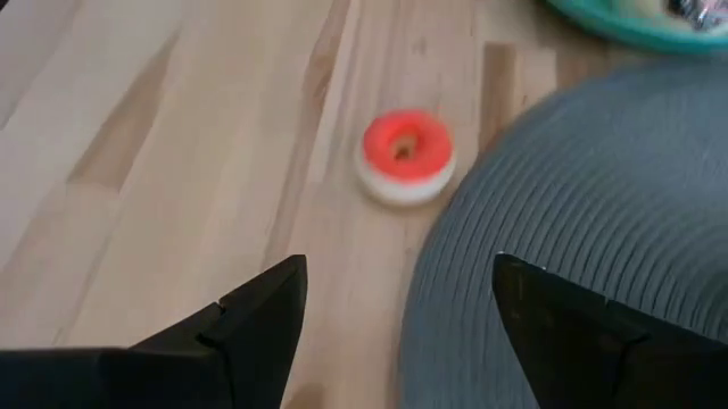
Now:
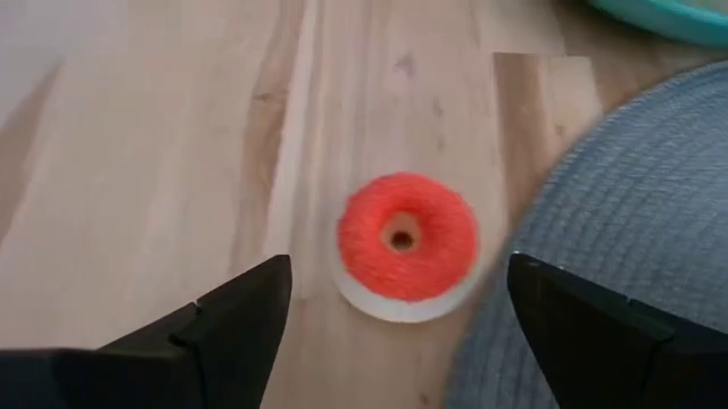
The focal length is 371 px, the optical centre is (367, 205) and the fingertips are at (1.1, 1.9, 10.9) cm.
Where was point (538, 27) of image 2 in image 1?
[520, 26]
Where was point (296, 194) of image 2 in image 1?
[336, 123]
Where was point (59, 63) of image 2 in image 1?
[180, 27]
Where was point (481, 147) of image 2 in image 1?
[466, 104]
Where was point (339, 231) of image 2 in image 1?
[364, 141]
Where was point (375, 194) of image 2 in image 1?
[390, 121]
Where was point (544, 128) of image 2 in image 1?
[512, 95]
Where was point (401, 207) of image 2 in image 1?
[406, 130]
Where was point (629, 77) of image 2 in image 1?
[583, 67]
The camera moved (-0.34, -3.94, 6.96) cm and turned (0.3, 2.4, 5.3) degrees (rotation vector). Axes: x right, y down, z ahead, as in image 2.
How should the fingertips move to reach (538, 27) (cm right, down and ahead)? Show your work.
Same point in image 1: (520, 26)
Lens distortion: small
Without the rotation = (520, 26) rotated by (-0.3, -2.4, -5.3) degrees = (485, 19)
Parallax in x = 485 - 538 = -53 px
Pixels from centre = 485 - 367 = 118 px
Depth = (focal length * move right - pixels from centre * move ahead) / parallax = (371 * (-0.34) - 118 * 6.96) / (-53) = (-126.14 - 821.28) / (-53) = -947.42 / (-53) = 17.9 cm
Right of the camera ≈ 8.4 cm
Down from the camera ≈ -8.7 cm
Offset = (right, down, depth) - fingertips = (8.4, -8.7, 17.9) - (1.1, 1.9, 10.9) = (7.3, -10.6, 7.0) cm
Would the fingertips close on that exact spot? no
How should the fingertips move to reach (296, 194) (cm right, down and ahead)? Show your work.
Same point in image 1: (336, 123)
Lens distortion: small
Without the rotation = (336, 123) rotated by (-0.3, -2.4, -5.3) degrees = (313, 129)
Parallax in y = 129 - 194 = -65 px
Pixels from centre = 129 - 205 = -76 px
Depth = (focal length * move down - pixels from centre * move ahead) / parallax = (371 * (-3.94) - (-76) * 6.96) / (-65) = (-1461.74 - (-528.96)) / (-65) = -932.78 / (-65) = 14.4 cm
Right of the camera = (x - centre x) * depth / focal length = (296 - 367) * 14.4 / 371 = -2.8 cm
Down from the camera = (y - centre y) * depth / focal length = (194 - 205) * 14.4 / 371 = -0.4 cm
Offset = (right, down, depth) - fingertips = (-2.8, -0.4, 14.4) - (1.1, 1.9, 10.9) = (-3.9, -2.3, 3.5) cm
Would the fingertips close on that exact spot? no
